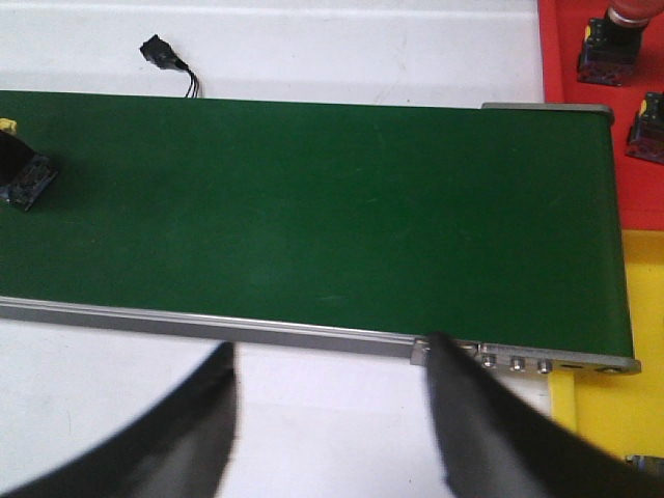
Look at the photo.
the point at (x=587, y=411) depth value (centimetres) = 31.2
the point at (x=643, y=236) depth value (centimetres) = 32.6
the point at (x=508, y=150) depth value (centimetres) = 31.3
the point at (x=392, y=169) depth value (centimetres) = 31.6
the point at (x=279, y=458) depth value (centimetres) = 32.3
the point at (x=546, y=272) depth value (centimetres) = 28.3
